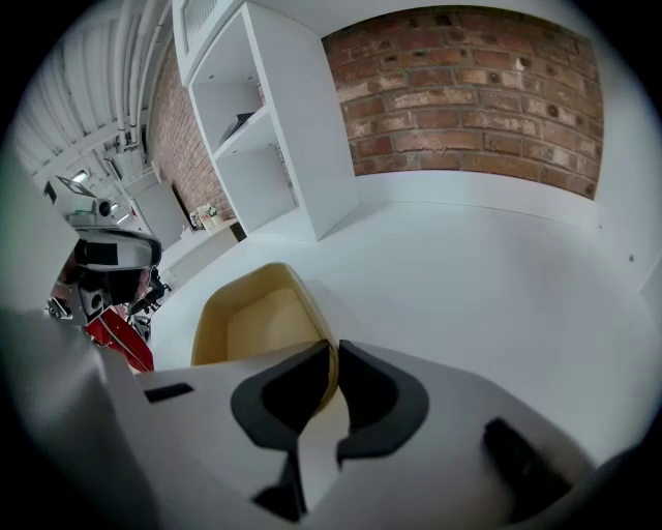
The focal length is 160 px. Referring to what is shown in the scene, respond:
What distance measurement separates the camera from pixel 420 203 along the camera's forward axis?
354 millimetres

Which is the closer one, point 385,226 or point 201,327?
point 201,327

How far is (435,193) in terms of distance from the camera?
1.073 ft

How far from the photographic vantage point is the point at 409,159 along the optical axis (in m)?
0.378

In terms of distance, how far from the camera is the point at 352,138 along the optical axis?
413 millimetres

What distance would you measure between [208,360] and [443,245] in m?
0.343

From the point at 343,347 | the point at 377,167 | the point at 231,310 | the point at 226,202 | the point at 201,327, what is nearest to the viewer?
the point at 343,347

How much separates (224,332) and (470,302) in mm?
286

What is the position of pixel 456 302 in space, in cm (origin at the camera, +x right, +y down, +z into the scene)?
(13.1, 4.1, 13.6)

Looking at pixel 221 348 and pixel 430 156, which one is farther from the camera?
pixel 430 156

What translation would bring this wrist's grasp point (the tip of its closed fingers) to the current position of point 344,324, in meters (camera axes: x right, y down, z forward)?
(0.021, 0.010, 0.048)

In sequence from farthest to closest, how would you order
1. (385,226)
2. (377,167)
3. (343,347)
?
1. (377,167)
2. (385,226)
3. (343,347)

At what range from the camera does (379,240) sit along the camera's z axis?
10.33 inches

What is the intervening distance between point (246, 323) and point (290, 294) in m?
0.067

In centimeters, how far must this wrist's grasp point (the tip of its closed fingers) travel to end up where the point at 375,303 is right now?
8.2

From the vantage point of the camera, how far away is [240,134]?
229 mm

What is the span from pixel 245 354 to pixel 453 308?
0.228m

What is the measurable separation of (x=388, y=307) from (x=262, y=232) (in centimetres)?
40.5

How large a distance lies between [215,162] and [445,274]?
0.558 metres

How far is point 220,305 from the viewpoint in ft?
0.573

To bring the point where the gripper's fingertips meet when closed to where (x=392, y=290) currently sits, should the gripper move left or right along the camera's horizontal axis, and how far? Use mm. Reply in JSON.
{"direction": "right", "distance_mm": 78}

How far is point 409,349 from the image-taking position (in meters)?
0.117

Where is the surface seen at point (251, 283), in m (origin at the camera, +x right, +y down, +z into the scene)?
(-0.104, 0.025, 0.189)

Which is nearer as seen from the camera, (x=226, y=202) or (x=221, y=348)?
(x=221, y=348)

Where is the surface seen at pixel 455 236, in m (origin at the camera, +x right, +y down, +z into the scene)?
(0.207, -0.046, 0.219)

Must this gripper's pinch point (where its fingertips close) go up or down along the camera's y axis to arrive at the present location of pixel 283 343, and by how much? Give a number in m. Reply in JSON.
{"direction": "down", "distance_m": 0.031}

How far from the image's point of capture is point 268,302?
0.193 metres
